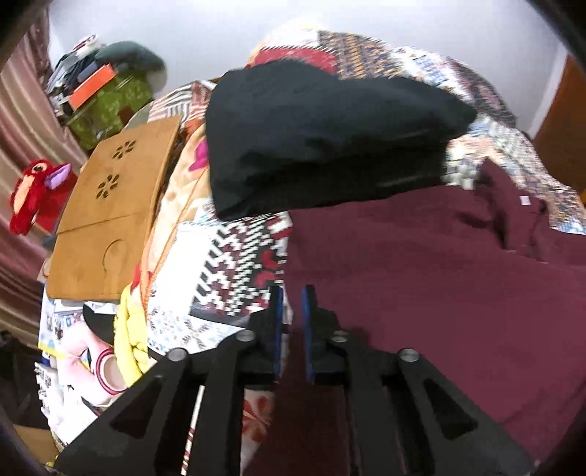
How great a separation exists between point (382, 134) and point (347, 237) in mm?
77

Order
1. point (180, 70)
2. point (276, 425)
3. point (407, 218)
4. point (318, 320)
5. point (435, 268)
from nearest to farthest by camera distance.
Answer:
point (318, 320), point (276, 425), point (435, 268), point (407, 218), point (180, 70)

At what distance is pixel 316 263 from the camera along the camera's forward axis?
14.8 centimetres

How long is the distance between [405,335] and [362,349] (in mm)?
77

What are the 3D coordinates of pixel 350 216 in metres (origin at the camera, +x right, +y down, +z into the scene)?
(0.041, -0.014, 0.160)

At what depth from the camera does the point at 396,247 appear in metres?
0.150

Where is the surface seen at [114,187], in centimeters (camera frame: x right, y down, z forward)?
(-40.1, -10.8, 37.2)

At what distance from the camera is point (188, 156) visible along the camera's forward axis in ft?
1.181

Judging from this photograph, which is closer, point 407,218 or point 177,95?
point 407,218

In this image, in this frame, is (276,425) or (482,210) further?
(482,210)

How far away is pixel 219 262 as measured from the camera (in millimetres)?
166

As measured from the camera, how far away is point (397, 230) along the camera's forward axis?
156 mm

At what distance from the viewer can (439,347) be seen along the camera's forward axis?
11.4cm

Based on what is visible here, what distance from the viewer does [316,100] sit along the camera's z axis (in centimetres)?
13.7

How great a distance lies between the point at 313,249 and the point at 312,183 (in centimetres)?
5.2

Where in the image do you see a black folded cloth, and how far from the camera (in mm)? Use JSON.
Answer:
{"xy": [322, 139], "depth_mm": 138}

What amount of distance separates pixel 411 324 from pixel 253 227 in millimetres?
143

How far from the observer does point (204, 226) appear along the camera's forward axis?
7.25 inches
